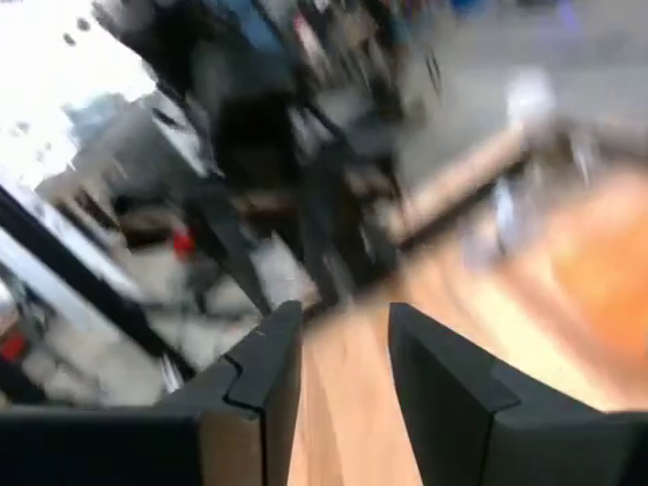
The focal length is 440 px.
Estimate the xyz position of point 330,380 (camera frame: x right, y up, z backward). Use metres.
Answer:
(0.008, -0.193, -0.616)

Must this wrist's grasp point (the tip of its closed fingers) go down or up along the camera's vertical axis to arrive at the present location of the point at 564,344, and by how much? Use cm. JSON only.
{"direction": "down", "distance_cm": 8.2}

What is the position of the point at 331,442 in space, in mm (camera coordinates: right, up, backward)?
(9, -239, -524)

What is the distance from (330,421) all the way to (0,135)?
4573 millimetres

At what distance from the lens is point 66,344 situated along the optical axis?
428.5 cm

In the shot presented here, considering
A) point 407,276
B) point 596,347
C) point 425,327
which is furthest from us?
point 407,276

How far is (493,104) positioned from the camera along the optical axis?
320.9 cm

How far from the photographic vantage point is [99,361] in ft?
13.507

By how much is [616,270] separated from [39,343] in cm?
483.7

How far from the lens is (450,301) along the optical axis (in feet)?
1.940

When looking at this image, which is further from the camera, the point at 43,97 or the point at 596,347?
the point at 43,97

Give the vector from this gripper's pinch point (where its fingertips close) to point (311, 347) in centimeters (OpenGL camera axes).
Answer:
(-2.7, -15.0, -59.9)

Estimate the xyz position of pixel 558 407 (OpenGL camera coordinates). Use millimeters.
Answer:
(31, -22, -59)

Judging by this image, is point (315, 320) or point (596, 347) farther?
point (315, 320)

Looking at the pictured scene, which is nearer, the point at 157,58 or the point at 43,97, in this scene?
the point at 157,58

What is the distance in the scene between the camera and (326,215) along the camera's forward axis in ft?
0.861

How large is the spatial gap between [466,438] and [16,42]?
476.8 cm

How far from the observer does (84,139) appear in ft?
14.172

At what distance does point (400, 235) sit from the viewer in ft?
2.564

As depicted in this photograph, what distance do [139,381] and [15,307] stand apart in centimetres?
170.7

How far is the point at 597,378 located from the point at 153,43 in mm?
441

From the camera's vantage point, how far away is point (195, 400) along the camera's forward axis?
0.059m

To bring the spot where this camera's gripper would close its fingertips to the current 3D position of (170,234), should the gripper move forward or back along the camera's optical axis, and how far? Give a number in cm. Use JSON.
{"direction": "forward", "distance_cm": 15.7}

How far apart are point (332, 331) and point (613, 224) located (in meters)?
0.407

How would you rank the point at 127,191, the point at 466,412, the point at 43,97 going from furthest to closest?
1. the point at 43,97
2. the point at 127,191
3. the point at 466,412

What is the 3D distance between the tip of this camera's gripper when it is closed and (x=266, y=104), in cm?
17.1

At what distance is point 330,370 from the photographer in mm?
635
